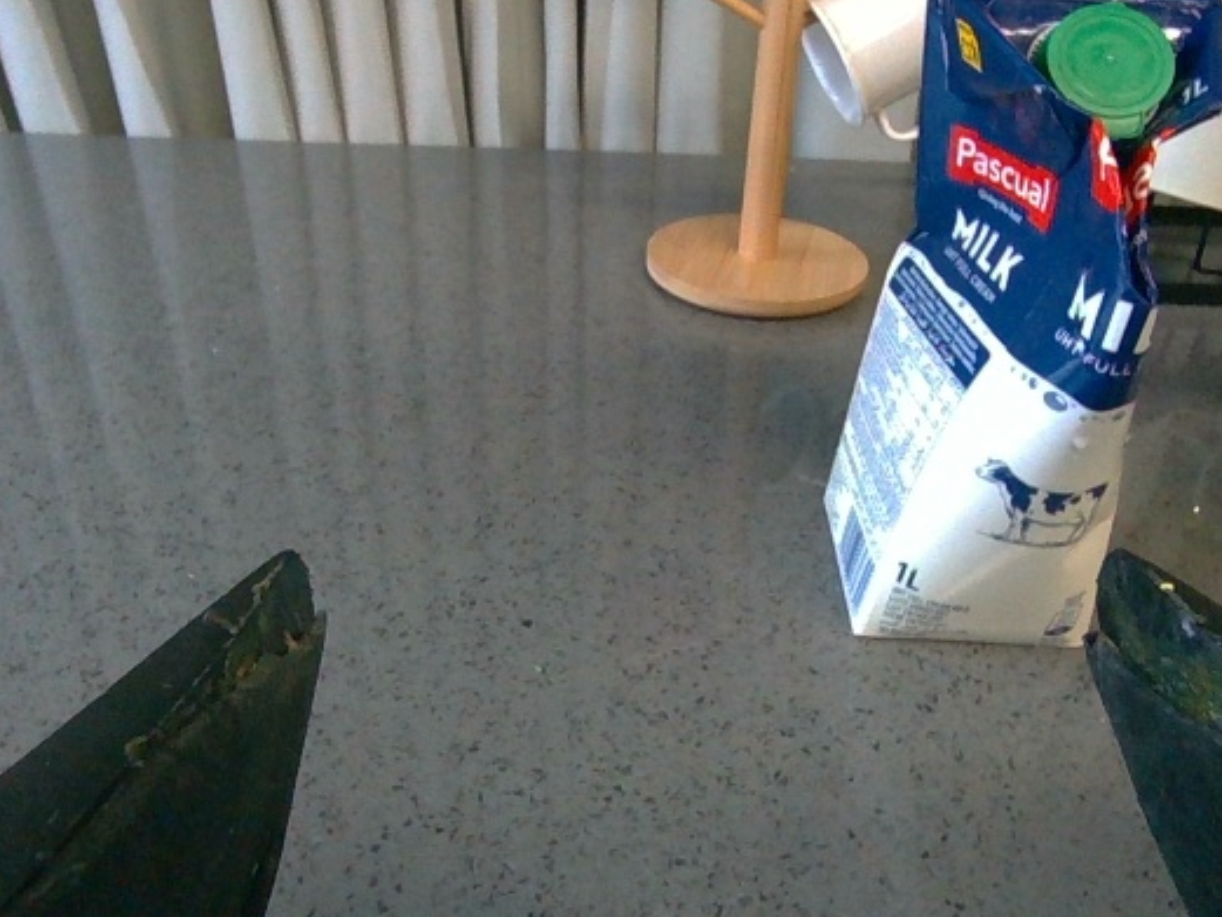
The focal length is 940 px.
How much jaw opening does the green cap require? In metres, please. About 0.030 m
Roughly how far is the green cap at x=1108, y=55 from the wooden mug tree at x=758, y=266 in the actual scene? In metres, please. About 0.308 m
Depth check: which is nearer the camera, the wooden mug tree at x=758, y=266 or the green cap? The green cap
Quick one: depth of the small white cup at x=864, y=48? In metres, please. About 0.451 m
